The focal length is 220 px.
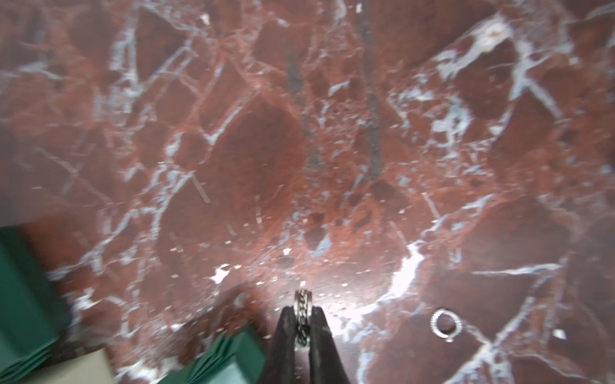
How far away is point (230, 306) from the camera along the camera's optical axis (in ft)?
0.523

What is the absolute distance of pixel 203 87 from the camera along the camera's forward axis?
0.494ft

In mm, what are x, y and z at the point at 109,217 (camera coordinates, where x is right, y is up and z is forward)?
(-139, -17, 158)

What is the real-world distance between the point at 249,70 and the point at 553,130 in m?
0.208

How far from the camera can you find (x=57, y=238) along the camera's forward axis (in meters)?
0.161

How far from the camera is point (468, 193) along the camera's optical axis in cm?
14.9

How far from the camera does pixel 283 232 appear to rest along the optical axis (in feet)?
0.508

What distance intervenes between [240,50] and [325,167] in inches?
3.72

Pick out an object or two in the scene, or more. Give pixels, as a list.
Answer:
- chain-patterned ring (303,300)

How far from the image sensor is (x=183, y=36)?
0.149m

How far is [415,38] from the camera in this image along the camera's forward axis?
144mm

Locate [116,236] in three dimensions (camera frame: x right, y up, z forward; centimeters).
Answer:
(-13.4, -3.0, 15.9)

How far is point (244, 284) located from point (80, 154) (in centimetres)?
14.8

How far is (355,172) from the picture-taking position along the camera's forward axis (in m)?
0.151

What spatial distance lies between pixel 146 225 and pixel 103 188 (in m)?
0.040
